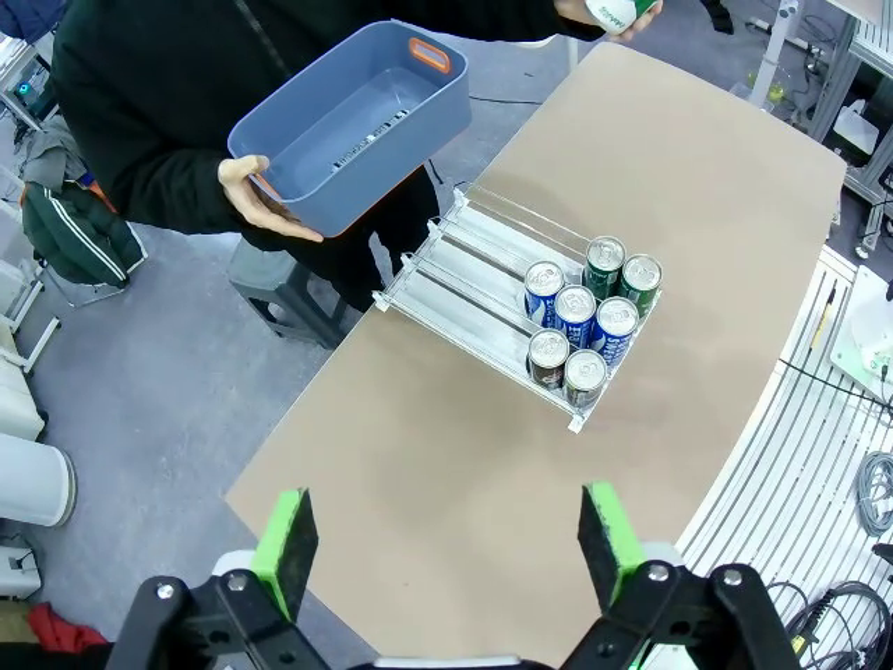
Looking through the camera, the blue bin is about 658 millimeters away.
The span of the dark can near (x=550, y=349) from edge to edge is 49 millimeters.
